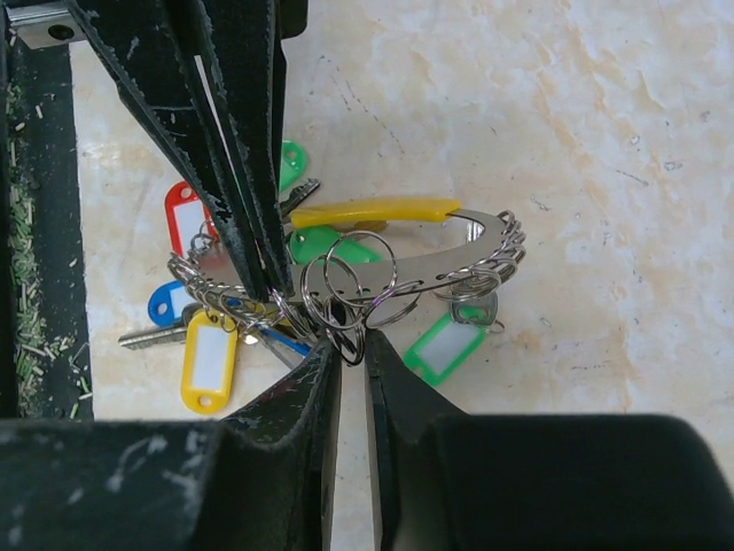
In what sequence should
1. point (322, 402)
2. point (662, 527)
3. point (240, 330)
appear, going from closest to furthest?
point (662, 527)
point (322, 402)
point (240, 330)

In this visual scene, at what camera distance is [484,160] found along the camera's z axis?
236 millimetres

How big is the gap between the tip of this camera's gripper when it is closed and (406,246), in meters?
0.088

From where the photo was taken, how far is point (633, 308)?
23.2 centimetres

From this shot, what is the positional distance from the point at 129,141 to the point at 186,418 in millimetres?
137

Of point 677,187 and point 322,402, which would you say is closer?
point 322,402

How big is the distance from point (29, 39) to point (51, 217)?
13.2 centimetres

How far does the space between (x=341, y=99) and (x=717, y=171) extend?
0.694 feet

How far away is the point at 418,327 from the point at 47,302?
0.185 meters

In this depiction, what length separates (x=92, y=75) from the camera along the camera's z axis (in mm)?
224

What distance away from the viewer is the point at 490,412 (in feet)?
0.715

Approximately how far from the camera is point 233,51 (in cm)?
8.9

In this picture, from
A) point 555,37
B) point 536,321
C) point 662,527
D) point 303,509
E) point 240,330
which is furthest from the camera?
point 555,37

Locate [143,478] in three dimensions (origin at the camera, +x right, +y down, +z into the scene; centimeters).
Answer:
(-1.6, 1.4, 3.1)

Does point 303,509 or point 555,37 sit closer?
point 303,509

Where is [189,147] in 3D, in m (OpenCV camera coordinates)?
(-0.038, -0.028, 0.097)

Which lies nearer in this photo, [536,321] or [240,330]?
[240,330]

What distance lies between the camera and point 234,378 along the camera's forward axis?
21.0cm

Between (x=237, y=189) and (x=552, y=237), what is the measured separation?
17.9 cm

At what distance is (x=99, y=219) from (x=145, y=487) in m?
0.220

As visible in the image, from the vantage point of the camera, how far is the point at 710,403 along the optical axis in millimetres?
228

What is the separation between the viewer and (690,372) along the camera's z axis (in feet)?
0.753

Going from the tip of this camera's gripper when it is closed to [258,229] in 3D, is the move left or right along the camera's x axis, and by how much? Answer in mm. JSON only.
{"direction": "left", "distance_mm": 23}

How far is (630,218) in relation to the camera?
239mm

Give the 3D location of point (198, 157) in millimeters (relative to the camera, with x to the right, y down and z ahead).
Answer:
(-37, -27, 98)

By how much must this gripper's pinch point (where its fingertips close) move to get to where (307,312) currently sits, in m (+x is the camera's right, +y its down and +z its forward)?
(-0.017, -0.009, 0.006)

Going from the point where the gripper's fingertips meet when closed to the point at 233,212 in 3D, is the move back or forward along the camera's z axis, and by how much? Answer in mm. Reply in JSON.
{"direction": "back", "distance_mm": 41}
